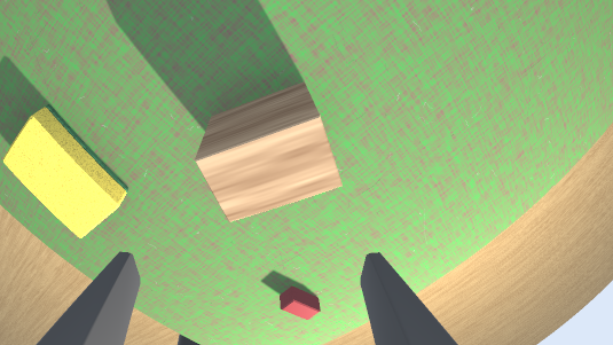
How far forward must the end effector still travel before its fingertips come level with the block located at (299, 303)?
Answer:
It's 13.9 centimetres.
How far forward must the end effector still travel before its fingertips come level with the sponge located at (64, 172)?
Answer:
It's 12.7 centimetres.
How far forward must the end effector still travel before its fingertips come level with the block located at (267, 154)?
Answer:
It's 8.3 centimetres.
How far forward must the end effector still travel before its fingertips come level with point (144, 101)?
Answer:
It's 15.7 centimetres.
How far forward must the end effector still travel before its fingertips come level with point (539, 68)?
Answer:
It's 15.5 centimetres.
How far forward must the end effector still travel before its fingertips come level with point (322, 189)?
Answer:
It's 8.3 centimetres.
